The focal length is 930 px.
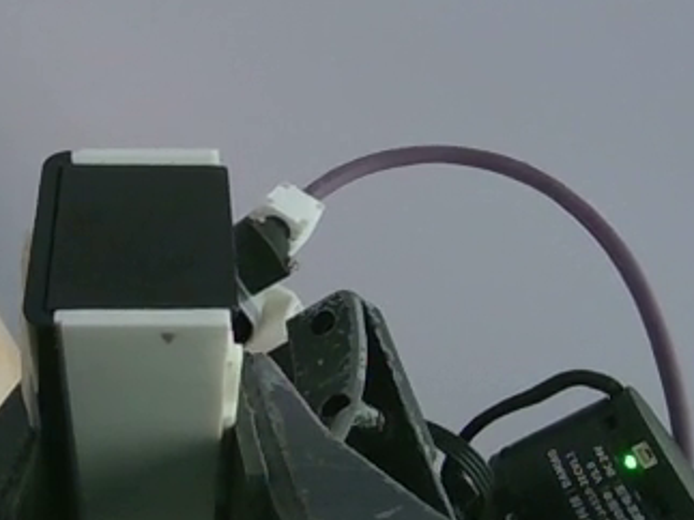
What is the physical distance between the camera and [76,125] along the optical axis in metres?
0.849

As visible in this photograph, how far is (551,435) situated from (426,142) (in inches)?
21.15

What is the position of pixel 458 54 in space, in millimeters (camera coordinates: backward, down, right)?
(-813, -173, 90)

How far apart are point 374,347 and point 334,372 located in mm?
18

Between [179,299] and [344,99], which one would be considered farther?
[344,99]

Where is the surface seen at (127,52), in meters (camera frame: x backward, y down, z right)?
(-0.834, -0.191, -0.201)

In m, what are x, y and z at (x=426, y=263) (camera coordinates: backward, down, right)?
(-0.845, 0.003, 0.065)

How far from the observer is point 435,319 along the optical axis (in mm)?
853

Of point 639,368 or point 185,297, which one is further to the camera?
point 639,368

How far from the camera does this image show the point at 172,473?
0.370 feet

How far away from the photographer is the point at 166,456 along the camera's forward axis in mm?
110

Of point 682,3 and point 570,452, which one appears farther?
point 682,3

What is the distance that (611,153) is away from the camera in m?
0.817

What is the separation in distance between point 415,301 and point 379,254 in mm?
53

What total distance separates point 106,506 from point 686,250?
2.533ft

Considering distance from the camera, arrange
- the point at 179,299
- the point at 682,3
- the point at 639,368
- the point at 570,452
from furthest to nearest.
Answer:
the point at 639,368
the point at 682,3
the point at 570,452
the point at 179,299

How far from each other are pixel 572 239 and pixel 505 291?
0.069 meters

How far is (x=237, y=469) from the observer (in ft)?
0.378

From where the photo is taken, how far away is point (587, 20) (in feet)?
2.627

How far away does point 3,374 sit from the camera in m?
0.774

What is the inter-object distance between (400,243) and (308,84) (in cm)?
16.2

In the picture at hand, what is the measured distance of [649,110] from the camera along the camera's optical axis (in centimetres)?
80.9

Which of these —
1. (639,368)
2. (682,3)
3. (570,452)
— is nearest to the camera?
(570,452)
